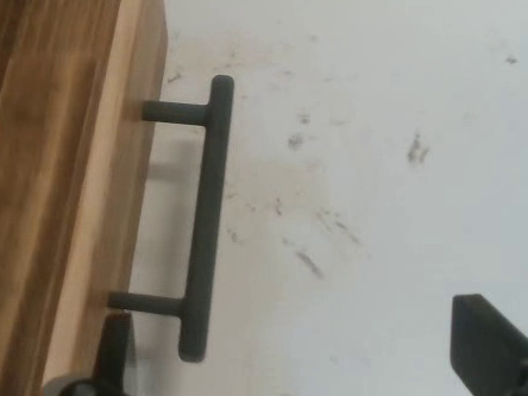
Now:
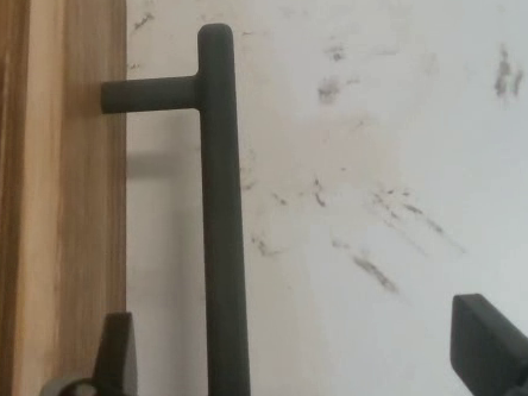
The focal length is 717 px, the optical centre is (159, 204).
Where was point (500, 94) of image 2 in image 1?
[410, 161]
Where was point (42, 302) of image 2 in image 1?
[96, 200]
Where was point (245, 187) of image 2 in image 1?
[227, 196]
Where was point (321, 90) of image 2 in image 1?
[290, 141]
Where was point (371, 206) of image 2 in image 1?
[313, 220]
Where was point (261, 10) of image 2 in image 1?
[257, 83]
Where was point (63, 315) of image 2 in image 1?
[106, 215]
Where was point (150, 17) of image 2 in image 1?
[179, 76]
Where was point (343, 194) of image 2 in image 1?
[294, 209]
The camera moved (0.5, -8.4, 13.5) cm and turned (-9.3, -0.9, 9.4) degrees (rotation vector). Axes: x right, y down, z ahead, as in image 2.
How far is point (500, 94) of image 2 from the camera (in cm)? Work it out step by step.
Same point in image 1: (410, 161)
Lens distortion: small
Without the rotation = (410, 161) rotated by (9.3, 0.9, -9.4) degrees = (409, -1)
Shift in y = -1 - 94 = -95 px
Pixels from centre = -1 - 204 = -205 px
Depth = (focal length * move down - pixels from centre * move ahead) / shift = (717 * (-8.4) - (-205) * 13.5) / (-95) = (-6022.8 - (-2767.5)) / (-95) = -3255.3 / (-95) = 34.3 cm
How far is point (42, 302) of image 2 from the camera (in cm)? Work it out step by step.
Same point in image 1: (96, 200)
Lens distortion: small
Without the rotation = (96, 200) rotated by (9.3, 0.9, -9.4) degrees = (97, 93)
Shift in y = 93 - 302 = -209 px
Pixels from centre = 93 - 204 = -111 px
Depth = (focal length * move down - pixels from centre * move ahead) / shift = (717 * (-8.4) - (-111) * 13.5) / (-209) = (-6022.8 - (-1498.5)) / (-209) = -4524.3 / (-209) = 21.6 cm
